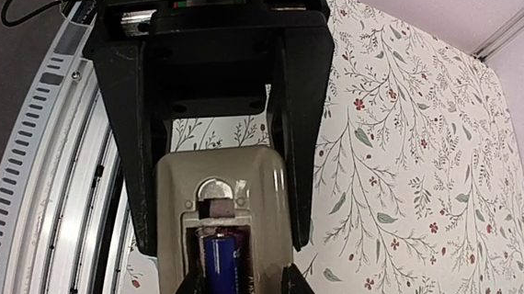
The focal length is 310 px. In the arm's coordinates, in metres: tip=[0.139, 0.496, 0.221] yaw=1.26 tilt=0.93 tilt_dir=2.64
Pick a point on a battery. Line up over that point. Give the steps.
Battery: at (222, 250)
Where the gripper would land: (242, 277)
Error right in the image ≈ -0.008 m
Error up in the image ≈ 0.009 m
Image right, in the arm's axes = (cos(yaw), sin(yaw)) = (cos(1.26), sin(1.26)) = (0.306, 0.952)
Image up, in the arm's axes = (-sin(yaw), cos(yaw)) = (-0.952, 0.306)
Move = error right × image right + error up × image up = -0.008 × (0.306, 0.952) + 0.009 × (-0.952, 0.306) = (-0.011, -0.005) m
Target = tip + move = (0.139, 0.496) + (-0.011, -0.005) = (0.128, 0.491) m
Length of the move = √((-0.011)² + (-0.005)²) = 0.012 m
Lined up before moving (within 0.02 m)? 0.012 < 0.02, so yes
